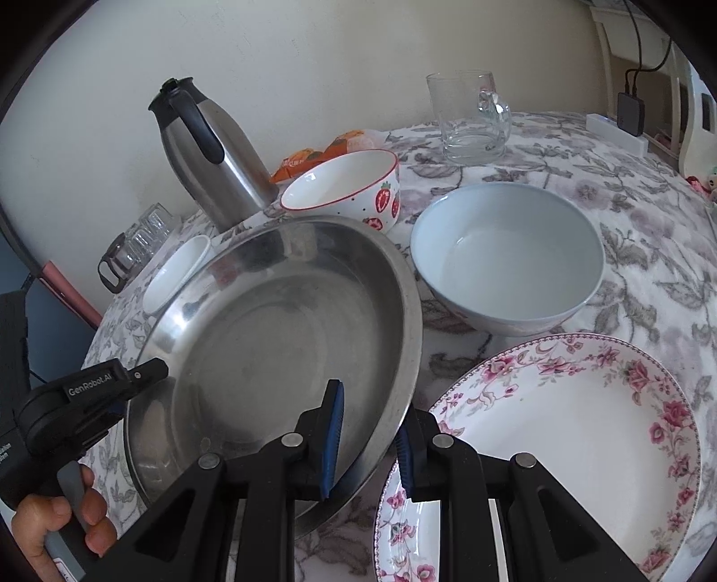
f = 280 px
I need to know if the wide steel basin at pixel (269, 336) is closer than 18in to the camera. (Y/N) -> Y
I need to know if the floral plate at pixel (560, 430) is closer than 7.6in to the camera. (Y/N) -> Y
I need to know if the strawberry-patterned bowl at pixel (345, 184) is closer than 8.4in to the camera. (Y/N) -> N
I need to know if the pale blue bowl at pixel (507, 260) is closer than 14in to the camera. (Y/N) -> Y
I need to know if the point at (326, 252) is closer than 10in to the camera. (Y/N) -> Y
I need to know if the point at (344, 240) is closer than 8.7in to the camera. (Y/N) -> Y
